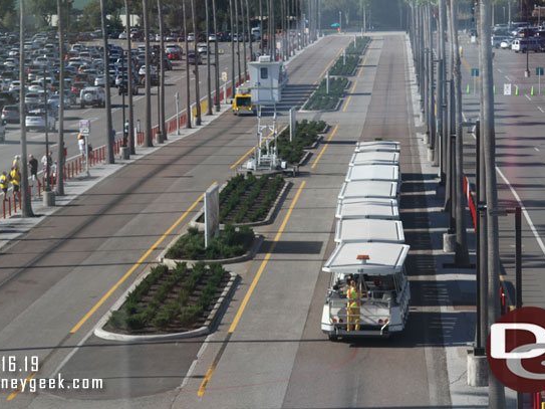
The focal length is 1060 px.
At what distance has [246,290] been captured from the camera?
34.9 meters

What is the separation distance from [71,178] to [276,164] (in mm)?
11865

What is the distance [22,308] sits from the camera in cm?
3306

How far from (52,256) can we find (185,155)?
3136 centimetres

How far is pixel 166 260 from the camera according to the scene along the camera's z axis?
38.6m

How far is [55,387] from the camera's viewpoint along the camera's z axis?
25319 mm

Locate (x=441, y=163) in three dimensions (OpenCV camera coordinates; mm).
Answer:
(9149, -2233, 57368)

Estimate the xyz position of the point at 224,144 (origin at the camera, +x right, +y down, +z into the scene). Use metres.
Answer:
(-3.54, -4.43, 77.77)

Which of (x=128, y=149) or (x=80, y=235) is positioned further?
(x=128, y=149)

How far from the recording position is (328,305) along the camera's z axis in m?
28.7

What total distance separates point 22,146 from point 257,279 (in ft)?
53.9

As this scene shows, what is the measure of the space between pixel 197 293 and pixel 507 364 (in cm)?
1539

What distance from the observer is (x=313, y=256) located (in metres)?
40.1

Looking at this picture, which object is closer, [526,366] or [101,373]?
[526,366]

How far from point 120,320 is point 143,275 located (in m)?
7.08

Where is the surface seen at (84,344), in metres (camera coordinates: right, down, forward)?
(-5.13, 3.81, 28.91)

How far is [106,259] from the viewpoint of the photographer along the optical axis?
39.9 metres

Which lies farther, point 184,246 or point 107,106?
point 107,106

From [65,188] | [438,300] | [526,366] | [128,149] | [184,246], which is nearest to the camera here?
[526,366]

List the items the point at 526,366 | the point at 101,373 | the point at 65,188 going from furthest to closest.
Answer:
the point at 65,188, the point at 101,373, the point at 526,366

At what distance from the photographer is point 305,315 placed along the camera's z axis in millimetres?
31855

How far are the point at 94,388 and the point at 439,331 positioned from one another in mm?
10239

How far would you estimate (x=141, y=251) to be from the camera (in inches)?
1622
